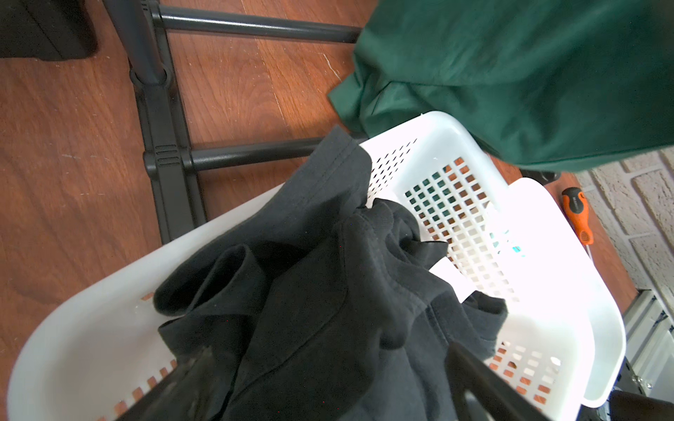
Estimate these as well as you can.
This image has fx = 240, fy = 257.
When the point at 81,354 and the point at 238,176 are compared by distance to the camera, the closer is the point at 81,354.
As far as I can tell, the point at 131,272 is one hundred eighteen millimetres from the camera.
Of the two, the point at 455,405 and the point at 271,326, the one nearest the camera is the point at 455,405.
Along the camera's viewing axis, the point at 119,355 is one hundred twenty-seven millimetres out.
The Euclidean distance from the point at 455,405 to the point at 113,263 measures two hundred sixty-one millimetres.
In camera coordinates, the point at 113,263 has a depth of two hundred two millimetres.
